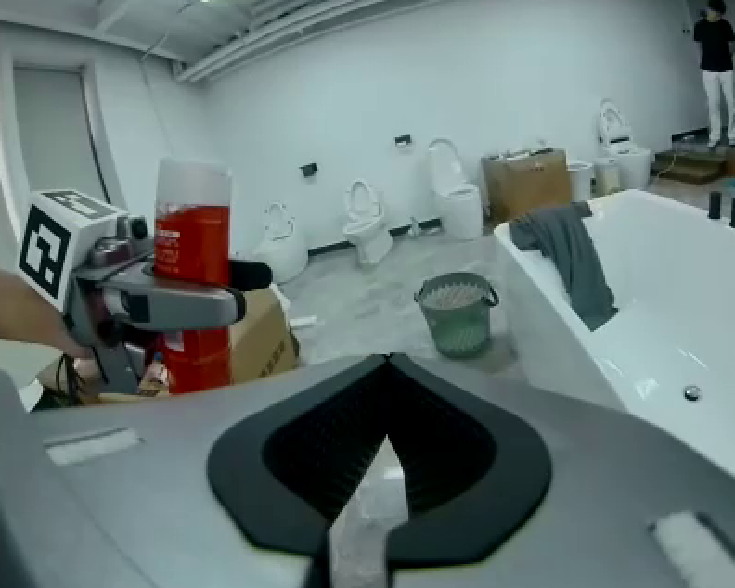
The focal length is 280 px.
Please report the distance between the lens and pixel <396, 225>. Reply in plain English. -> Pixel <396, 225> lies at roughly 3.02 meters from the camera.
What's the depth of pixel <186, 277> in this frame? Reply in plain English. -> Pixel <186, 277> lies at roughly 0.18 meters from the camera.
nearer the camera? pixel <429, 173> or pixel <275, 368>
Reply in plain English. -> The nearer to the camera, of pixel <429, 173> and pixel <275, 368>, is pixel <275, 368>.
Any idea how far pixel <429, 173> is from pixel <396, 225>? Reply in plain English. -> The 3D distance between pixel <429, 173> and pixel <396, 225> comes to 0.69 meters.
How far from pixel <522, 230> is pixel <286, 240>? Reply in plain English. -> distance from pixel <286, 240> to pixel <522, 230> is roughly 2.43 meters
Can you see whether pixel <522, 230> or pixel <173, 216> is farther from the camera? Reply in plain English. -> Of pixel <522, 230> and pixel <173, 216>, the more remote from the camera is pixel <522, 230>.
What is the depth value of pixel <286, 240>? Reply in plain English. -> From where the picture was taken, pixel <286, 240> is about 2.90 meters away.
Estimate, in the real 3D scene, the distance from pixel <275, 368> to pixel <173, 216>. Reply in plain English. -> The segment joining pixel <275, 368> and pixel <173, 216> has a length of 1.32 meters.
